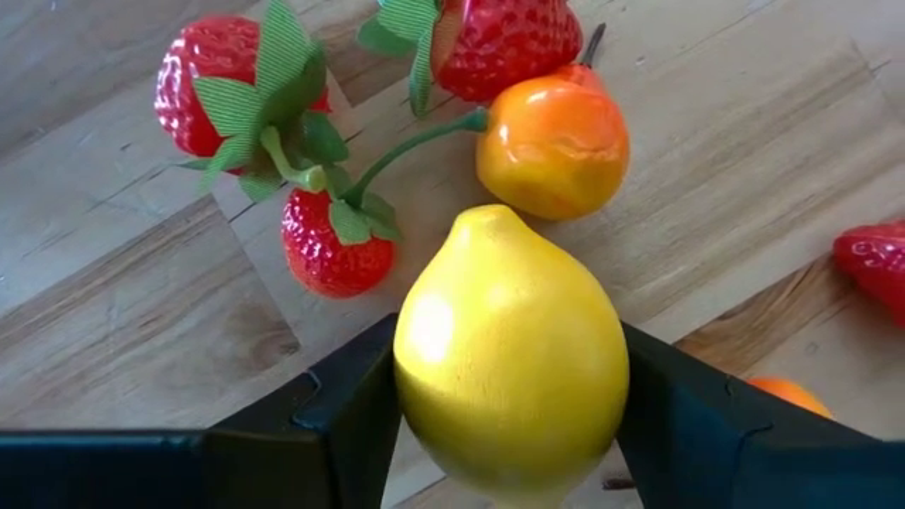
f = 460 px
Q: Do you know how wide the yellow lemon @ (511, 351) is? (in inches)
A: Probably around 1.6 inches.
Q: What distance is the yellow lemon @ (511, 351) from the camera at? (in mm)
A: 68 millimeters, roughly.
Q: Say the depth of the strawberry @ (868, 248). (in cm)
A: 10.0 centimeters.
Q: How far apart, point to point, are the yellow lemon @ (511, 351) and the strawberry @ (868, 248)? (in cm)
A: Straight line: 9.1 centimeters.
